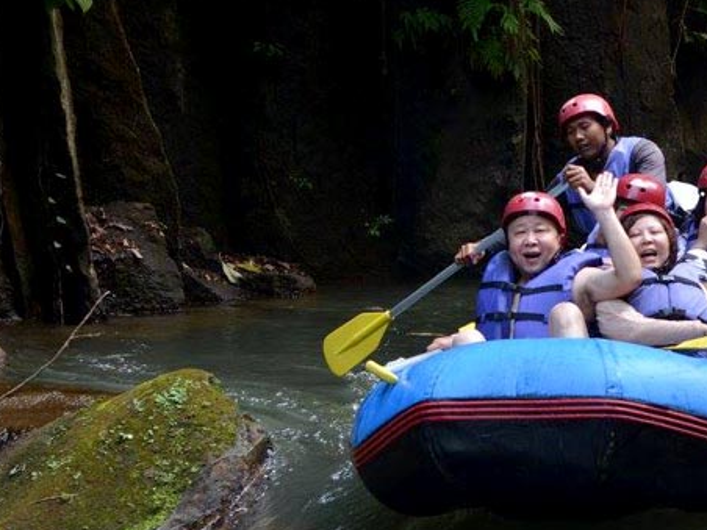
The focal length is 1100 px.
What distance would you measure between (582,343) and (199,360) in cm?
346

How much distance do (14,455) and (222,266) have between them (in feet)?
16.7

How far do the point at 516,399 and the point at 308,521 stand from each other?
1.06m

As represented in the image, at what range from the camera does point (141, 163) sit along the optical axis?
881 cm

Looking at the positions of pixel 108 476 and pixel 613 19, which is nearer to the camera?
pixel 108 476

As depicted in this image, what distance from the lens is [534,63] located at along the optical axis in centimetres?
972

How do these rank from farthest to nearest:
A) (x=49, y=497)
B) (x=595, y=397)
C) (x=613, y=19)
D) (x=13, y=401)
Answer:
1. (x=613, y=19)
2. (x=13, y=401)
3. (x=49, y=497)
4. (x=595, y=397)

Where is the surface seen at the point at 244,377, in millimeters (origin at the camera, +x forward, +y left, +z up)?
(6105, 594, -619)

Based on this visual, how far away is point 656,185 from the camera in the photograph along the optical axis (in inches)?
182

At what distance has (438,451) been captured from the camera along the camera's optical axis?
339cm

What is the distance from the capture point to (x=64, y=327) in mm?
7557

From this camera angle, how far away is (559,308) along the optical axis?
13.6ft

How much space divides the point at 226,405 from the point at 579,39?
260 inches

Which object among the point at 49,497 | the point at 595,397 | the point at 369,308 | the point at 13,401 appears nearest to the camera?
the point at 595,397

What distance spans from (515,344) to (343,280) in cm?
682

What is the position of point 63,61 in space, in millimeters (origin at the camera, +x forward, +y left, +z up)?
(7755, 1990, 1401)

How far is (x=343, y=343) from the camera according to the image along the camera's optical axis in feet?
14.9

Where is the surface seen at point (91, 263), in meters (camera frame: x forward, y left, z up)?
(7.81, 1.81, 0.01)

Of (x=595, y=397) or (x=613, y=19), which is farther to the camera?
(x=613, y=19)

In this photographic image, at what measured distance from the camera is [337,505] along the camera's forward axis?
4.11 m

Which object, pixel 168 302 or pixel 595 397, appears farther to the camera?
pixel 168 302

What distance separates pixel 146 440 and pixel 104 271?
4.22m

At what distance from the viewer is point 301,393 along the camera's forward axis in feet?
18.9
